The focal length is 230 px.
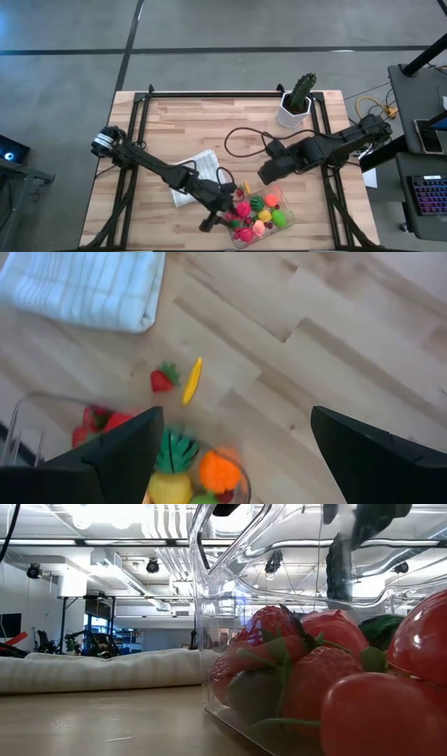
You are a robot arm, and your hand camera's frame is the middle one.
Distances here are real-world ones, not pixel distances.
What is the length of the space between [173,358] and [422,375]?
309 mm

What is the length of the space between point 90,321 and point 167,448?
0.20 meters

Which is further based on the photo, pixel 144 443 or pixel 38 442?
pixel 38 442

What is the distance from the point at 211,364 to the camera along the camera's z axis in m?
0.31

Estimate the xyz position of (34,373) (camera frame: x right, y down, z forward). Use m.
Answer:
(-0.297, -0.006, 0.354)

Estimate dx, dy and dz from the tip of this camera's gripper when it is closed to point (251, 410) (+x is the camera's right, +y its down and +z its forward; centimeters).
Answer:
(2.6, 2.4, 19.0)

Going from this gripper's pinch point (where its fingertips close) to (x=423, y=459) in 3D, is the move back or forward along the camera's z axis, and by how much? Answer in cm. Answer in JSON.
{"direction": "back", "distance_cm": 4.9}

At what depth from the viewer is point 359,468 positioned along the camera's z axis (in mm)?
77

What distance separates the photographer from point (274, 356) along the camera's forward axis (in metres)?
0.29

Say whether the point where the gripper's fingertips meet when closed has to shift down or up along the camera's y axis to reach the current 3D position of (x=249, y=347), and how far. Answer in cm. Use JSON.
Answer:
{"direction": "up", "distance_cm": 5.7}

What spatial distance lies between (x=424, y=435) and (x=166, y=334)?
0.34 metres

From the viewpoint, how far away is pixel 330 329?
0.925 ft

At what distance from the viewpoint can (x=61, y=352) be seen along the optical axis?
346 mm

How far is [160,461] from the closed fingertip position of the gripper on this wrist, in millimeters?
181

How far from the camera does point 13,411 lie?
361mm

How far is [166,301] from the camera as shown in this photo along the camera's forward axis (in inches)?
12.49

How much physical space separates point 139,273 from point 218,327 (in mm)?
120

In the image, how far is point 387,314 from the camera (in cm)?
27.1

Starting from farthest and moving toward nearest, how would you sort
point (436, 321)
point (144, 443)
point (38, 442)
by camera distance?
point (38, 442)
point (436, 321)
point (144, 443)

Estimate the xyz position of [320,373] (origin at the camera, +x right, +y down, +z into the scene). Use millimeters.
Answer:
(122, -4, 284)

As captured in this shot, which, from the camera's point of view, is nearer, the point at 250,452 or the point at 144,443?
the point at 144,443

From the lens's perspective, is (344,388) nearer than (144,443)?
No

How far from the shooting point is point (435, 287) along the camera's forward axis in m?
0.26

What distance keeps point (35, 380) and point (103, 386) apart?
12.0cm

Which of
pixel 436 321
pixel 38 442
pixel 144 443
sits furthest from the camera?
pixel 38 442

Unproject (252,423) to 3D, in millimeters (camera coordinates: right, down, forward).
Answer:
(38, 60, 299)
